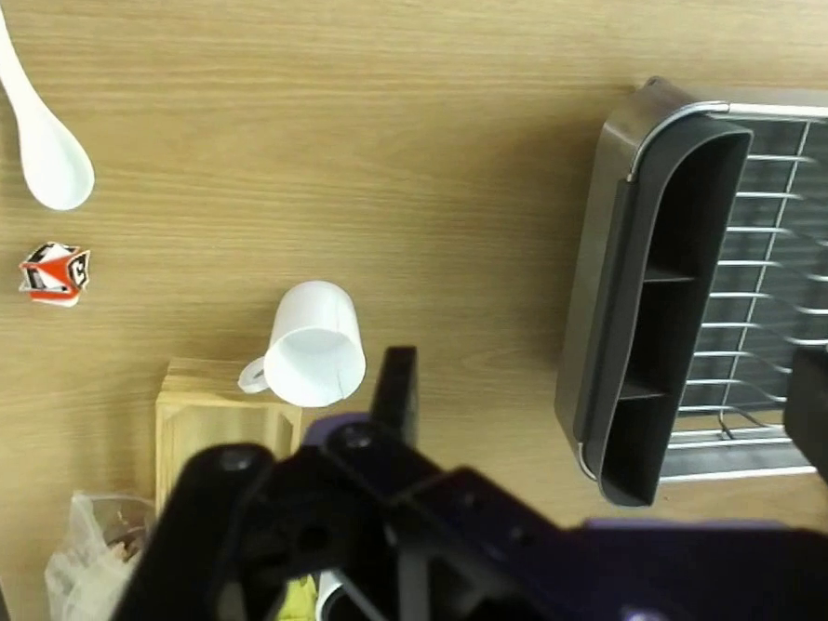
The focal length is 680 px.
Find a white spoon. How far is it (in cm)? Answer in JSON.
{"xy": [56, 164], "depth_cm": 47.6}
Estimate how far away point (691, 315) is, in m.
0.475
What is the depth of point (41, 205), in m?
0.496
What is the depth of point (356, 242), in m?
0.551
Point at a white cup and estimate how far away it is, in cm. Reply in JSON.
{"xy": [308, 368], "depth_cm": 51.8}
